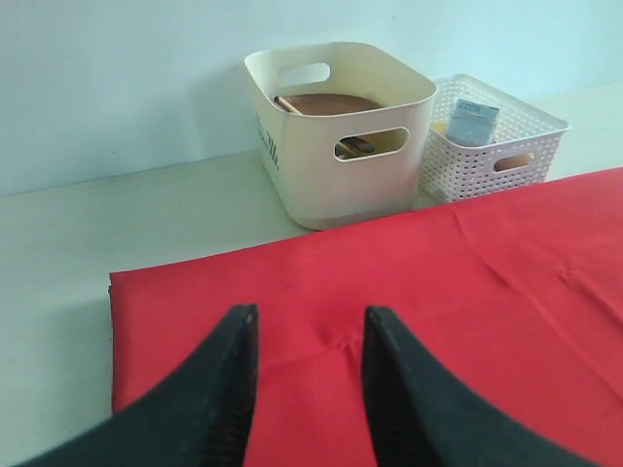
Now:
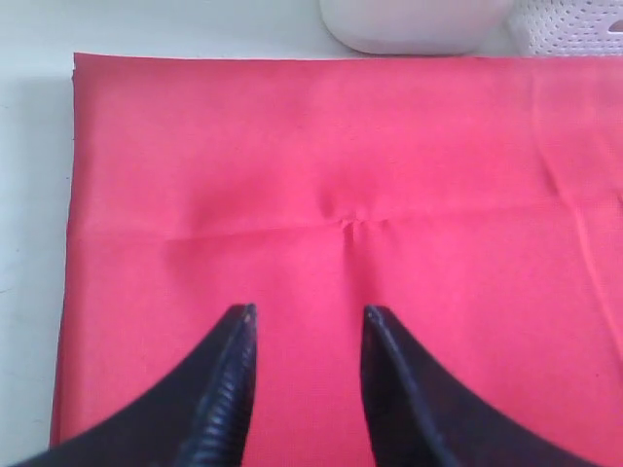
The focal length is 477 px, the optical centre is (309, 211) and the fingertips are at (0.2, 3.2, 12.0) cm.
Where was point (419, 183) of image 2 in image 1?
[395, 303]
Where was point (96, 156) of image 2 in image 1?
[131, 342]
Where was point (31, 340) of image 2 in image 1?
out of view
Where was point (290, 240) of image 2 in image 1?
[300, 369]
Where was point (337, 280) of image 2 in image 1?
[344, 390]
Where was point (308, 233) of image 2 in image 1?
[314, 361]
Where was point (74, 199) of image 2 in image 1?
[115, 376]
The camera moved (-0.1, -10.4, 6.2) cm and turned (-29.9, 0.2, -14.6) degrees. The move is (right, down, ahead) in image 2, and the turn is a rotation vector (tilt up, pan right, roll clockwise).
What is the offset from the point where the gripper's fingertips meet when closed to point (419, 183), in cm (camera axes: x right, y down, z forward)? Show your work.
Same point in image 1: (395, 303)
Lens distortion: small
Corrected for the turn = (395, 303) rotated by (29.9, -0.2, 14.6) degrees = (402, 70)
Shift in y = 70 - 183 = -113 px
Pixels from centre = 70 - 211 = -141 px
Depth = (focal length * move down - pixels from centre * move ahead) / shift = (477 * (-10.4) - (-141) * 6.2) / (-113) = (-4960.8 - (-874.2)) / (-113) = -4086.6 / (-113) = 36.2 cm
Right of the camera = (x - centre x) * depth / focal length = (419 - 309) * 36.2 / 477 = 8.3 cm
Down from the camera = (y - centre y) * depth / focal length = (183 - 211) * 36.2 / 477 = -2.1 cm
From the fingertips = (right, down, depth) - fingertips = (8.3, -2.1, 36.2) - (0.2, 3.2, 12.0) = (8.1, -5.3, 24.2) cm
If I closed now, would that point be between the fingertips? no
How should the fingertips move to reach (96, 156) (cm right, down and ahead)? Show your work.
Same point in image 1: (131, 342)
Lens distortion: small
Corrected for the turn = (131, 342) rotated by (29.9, -0.2, 14.6) degrees = (130, 39)
Shift in y = 39 - 156 = -117 px
Pixels from centre = 39 - 211 = -172 px
Depth = (focal length * move down - pixels from centre * move ahead) / shift = (477 * (-10.4) - (-172) * 6.2) / (-117) = (-4960.8 - (-1066.4)) / (-117) = -3894.4 / (-117) = 33.3 cm
Right of the camera: about -14.6 cm
Down from the camera: about -3.8 cm
From the fingertips = (right, down, depth) - fingertips = (-14.6, -3.8, 33.3) - (0.2, 3.2, 12.0) = (-14.8, -7.0, 21.3) cm
If I closed now, would that point be between the fingertips? no
